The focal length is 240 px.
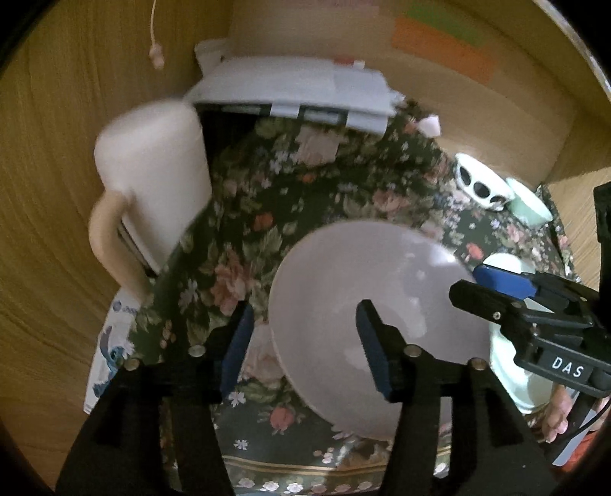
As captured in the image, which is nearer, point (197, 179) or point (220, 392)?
point (220, 392)

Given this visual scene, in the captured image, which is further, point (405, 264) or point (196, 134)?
point (405, 264)

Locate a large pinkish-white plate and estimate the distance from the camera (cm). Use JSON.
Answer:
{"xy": [337, 280], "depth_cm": 17.1}

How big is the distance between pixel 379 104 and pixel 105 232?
0.762ft

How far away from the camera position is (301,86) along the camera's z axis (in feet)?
0.618

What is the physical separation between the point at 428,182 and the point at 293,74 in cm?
26.2

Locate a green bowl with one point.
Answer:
(528, 206)

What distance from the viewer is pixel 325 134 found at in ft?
0.799

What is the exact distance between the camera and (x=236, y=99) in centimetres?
17.6

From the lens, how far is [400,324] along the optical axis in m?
0.170

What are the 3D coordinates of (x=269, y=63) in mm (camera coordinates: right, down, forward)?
(-44, -225, 221)

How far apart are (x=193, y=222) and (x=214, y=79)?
176 millimetres

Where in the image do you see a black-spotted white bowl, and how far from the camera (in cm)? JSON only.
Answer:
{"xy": [483, 183], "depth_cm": 28.9}

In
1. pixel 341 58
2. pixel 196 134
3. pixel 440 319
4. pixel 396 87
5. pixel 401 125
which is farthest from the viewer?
pixel 396 87

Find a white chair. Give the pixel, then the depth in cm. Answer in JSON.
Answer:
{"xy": [152, 183], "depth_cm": 11.4}

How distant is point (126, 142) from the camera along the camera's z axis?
0.095 meters

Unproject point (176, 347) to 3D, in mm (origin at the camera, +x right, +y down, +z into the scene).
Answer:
(-91, 71, 136)

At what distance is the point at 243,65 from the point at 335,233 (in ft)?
0.792

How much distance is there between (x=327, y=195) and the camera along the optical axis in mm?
276

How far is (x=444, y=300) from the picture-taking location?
0.161 m

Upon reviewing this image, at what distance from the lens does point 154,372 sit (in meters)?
0.064

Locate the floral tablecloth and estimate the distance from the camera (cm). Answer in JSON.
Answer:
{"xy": [305, 198], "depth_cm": 26.9}
